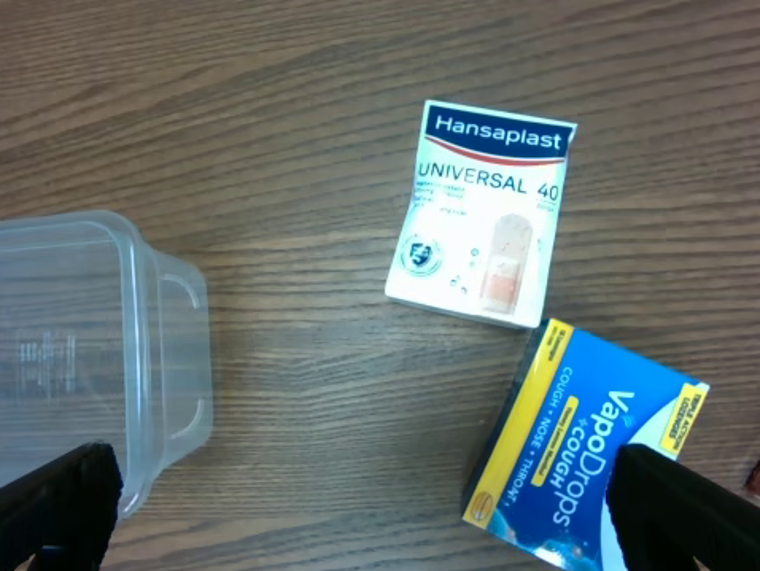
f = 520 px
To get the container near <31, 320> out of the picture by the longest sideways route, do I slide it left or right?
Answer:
Right
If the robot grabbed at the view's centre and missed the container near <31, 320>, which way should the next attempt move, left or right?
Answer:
Left
